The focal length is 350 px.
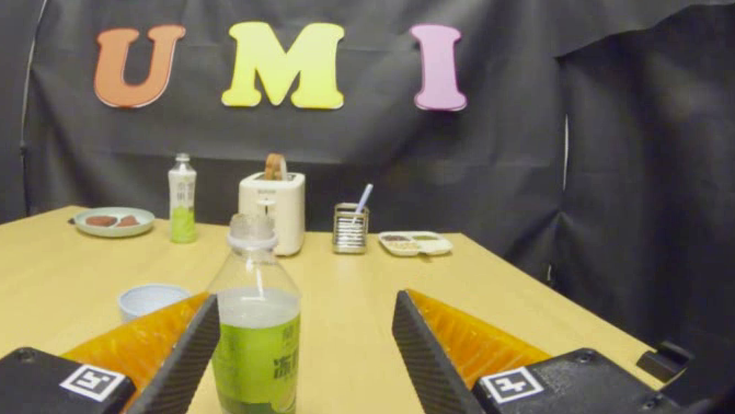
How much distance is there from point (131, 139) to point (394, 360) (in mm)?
952

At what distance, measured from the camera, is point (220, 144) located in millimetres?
888

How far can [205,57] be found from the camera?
84.9 cm

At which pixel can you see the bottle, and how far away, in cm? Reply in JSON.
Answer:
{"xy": [256, 330], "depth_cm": 17.3}

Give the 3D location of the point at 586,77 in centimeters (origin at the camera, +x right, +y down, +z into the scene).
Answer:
(66.8, -39.2, 82.0)

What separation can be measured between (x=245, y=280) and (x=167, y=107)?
0.910m

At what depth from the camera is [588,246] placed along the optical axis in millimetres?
867

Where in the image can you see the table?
[19, 280]

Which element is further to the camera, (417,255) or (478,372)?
(417,255)

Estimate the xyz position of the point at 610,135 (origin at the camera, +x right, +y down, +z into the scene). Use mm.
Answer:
(678, -183, 773)

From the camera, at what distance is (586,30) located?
75.2 cm

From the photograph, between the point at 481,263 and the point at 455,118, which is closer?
the point at 481,263

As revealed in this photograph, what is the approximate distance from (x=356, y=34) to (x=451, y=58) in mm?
294

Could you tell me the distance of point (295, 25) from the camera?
0.881 metres

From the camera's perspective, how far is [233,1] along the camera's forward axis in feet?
2.745

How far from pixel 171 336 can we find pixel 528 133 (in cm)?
106.9

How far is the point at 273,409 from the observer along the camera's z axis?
0.194 m

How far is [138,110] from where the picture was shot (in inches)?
32.71

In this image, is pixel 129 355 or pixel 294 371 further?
pixel 294 371
